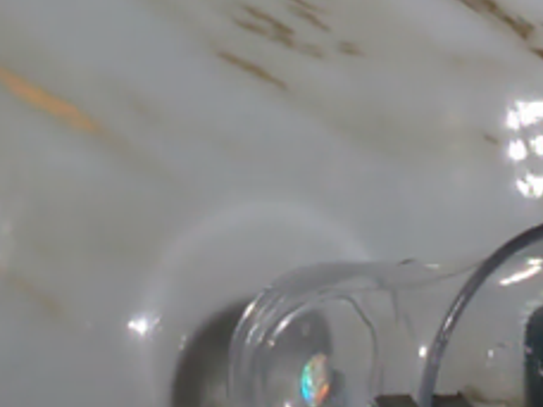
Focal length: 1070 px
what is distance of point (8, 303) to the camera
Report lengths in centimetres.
35.1 cm
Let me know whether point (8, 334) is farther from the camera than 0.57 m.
no
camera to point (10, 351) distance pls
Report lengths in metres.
0.349 m
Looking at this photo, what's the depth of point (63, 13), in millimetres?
371 mm
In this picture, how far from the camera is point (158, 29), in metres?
0.384 m
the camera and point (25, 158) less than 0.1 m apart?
no
